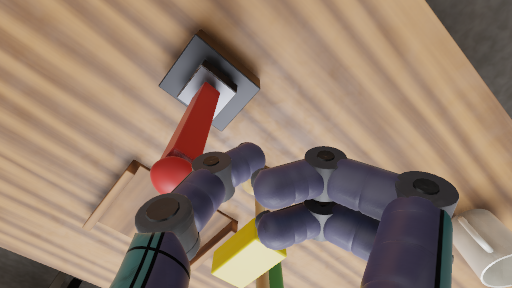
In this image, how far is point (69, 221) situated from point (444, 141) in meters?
0.738

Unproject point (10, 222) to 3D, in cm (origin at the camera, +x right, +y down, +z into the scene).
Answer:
(-50.6, 16.2, 55.8)

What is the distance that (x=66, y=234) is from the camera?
578 mm

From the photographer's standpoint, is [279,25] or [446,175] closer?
[279,25]

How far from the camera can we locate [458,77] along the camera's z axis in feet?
1.365

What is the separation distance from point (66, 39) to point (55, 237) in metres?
0.434

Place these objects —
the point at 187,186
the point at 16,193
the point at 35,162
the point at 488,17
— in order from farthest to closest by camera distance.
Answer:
the point at 488,17, the point at 16,193, the point at 35,162, the point at 187,186

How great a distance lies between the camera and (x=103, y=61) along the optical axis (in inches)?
15.62

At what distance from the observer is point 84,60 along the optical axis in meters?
0.396

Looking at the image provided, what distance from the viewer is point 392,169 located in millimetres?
503

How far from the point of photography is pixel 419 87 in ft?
1.389

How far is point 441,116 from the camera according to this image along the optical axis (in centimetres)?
44.9

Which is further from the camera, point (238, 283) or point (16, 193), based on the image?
point (16, 193)

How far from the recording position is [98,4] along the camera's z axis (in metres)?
0.359

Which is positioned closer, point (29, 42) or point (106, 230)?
point (29, 42)

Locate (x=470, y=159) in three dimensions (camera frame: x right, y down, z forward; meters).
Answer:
(0.391, 0.028, 0.494)

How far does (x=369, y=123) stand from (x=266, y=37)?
0.222 m

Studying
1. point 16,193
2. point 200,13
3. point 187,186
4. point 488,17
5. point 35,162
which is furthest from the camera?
point 488,17

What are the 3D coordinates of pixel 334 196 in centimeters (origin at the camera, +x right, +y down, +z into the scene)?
(1.9, 1.3, 6.5)

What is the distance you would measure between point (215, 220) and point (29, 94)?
1.244ft

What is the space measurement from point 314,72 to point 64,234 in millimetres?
605

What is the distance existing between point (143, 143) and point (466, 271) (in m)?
0.799

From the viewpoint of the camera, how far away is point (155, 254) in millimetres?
54
